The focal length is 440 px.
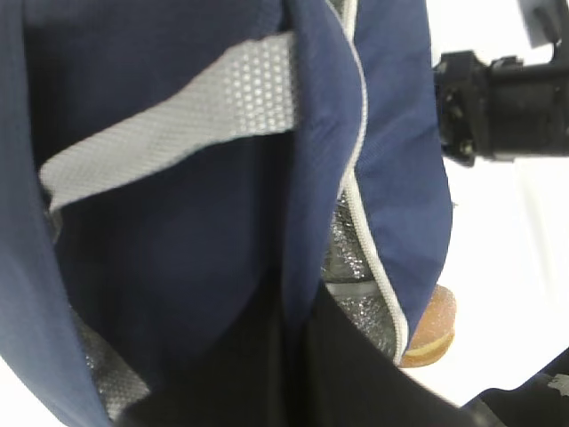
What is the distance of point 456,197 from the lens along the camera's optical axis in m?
0.437

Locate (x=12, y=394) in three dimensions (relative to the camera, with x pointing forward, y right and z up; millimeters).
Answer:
(278, -172, -123)

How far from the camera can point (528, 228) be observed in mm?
483

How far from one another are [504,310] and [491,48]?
0.890 ft

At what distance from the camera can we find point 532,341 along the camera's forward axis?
1.594 feet

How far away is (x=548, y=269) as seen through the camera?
19.71 inches

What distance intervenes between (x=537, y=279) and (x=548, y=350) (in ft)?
0.268

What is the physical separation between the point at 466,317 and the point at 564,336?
0.162 meters

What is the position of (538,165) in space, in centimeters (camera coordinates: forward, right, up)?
(49.1, 28.2, 3.7)

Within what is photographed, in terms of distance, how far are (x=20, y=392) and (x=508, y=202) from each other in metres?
0.457

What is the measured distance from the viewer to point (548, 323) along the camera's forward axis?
1.639 feet

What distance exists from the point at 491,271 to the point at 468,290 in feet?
0.121

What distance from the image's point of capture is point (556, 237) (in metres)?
0.508

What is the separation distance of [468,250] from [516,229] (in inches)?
2.82

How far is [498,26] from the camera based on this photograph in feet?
1.498

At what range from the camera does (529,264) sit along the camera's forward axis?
48.7 centimetres

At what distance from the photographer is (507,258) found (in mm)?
470

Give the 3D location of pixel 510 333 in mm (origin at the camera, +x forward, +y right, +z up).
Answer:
(471, 241, -143)
